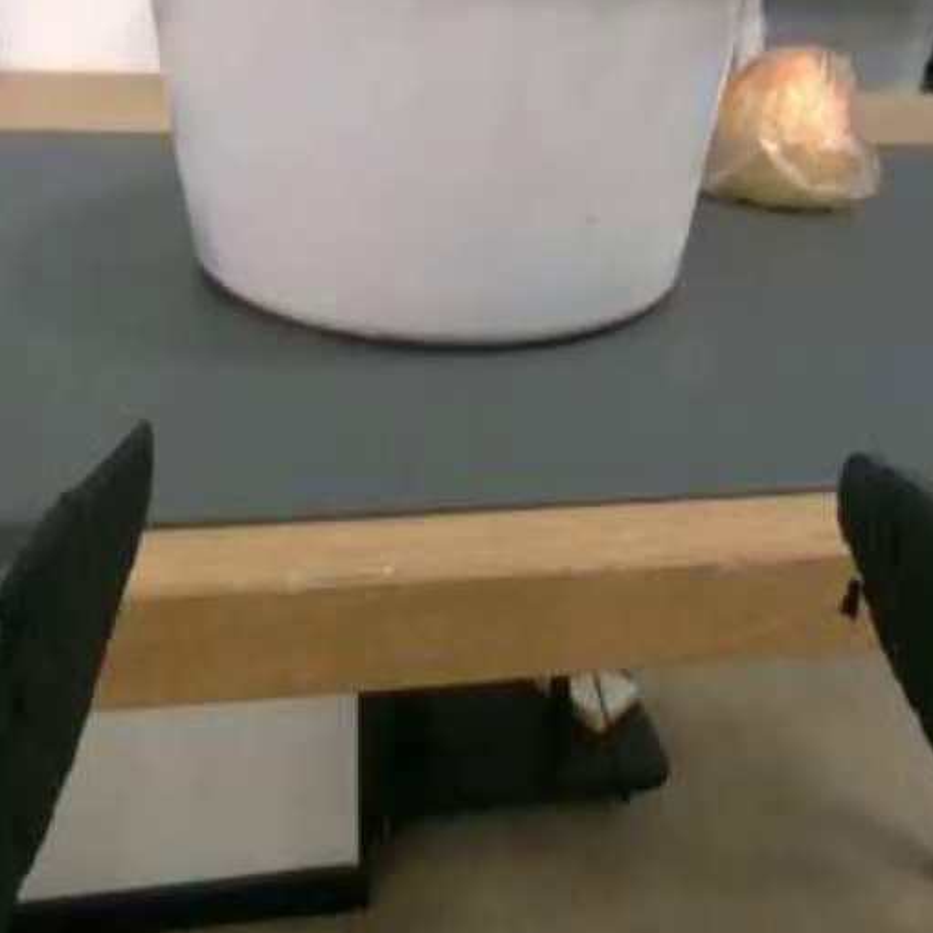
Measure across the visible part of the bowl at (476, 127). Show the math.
Actual size ~ 18.6 cm
Edges: (166, 85), (705, 159)
Size in the image = sqrt((705 - 166)**2 + (159 - 85)**2) = 544 px
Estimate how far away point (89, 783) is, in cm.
105.5
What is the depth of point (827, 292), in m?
0.358
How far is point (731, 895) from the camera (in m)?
1.193
